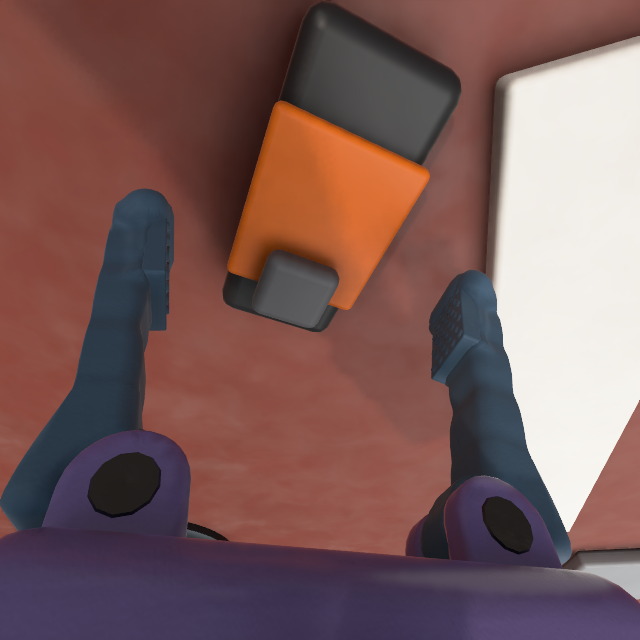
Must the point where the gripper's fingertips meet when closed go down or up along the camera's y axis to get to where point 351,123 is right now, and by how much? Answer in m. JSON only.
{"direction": "up", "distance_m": 0.049}

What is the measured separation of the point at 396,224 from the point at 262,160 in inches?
2.23

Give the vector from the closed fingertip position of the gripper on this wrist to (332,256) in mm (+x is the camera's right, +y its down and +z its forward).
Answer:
(7, -6, 18)

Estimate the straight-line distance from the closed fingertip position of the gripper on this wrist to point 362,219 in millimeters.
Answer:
27

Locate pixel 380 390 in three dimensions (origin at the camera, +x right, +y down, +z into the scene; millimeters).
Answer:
(46, 54, 273)

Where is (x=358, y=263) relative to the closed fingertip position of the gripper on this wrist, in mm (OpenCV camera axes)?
(18, -4, 20)

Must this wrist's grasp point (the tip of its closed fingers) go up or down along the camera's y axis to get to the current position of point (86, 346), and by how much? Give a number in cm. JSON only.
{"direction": "down", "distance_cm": 2.6}

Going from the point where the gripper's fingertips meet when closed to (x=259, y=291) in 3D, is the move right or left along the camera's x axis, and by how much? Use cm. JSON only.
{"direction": "left", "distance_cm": 2.4}

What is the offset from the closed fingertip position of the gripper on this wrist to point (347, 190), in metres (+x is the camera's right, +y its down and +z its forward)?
(0.012, -0.028, -0.001)

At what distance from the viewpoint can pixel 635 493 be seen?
0.396 metres

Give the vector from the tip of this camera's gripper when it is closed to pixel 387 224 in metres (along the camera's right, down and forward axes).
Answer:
(0.028, -0.017, 0.008)

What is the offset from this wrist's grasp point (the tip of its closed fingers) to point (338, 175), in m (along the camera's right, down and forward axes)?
(0.008, -0.032, -0.004)

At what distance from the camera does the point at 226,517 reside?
1.414 feet

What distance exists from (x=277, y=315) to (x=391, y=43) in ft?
0.346

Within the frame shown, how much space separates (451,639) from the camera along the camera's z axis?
0.039m

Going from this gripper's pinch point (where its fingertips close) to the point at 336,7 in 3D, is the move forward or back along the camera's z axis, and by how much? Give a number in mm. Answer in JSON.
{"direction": "back", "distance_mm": 25}

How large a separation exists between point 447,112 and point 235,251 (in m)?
0.095

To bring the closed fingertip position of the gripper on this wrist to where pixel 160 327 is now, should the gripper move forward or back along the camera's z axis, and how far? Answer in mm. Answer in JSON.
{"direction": "back", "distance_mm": 31}

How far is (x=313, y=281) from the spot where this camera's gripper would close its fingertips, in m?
0.013

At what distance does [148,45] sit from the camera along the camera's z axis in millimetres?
135
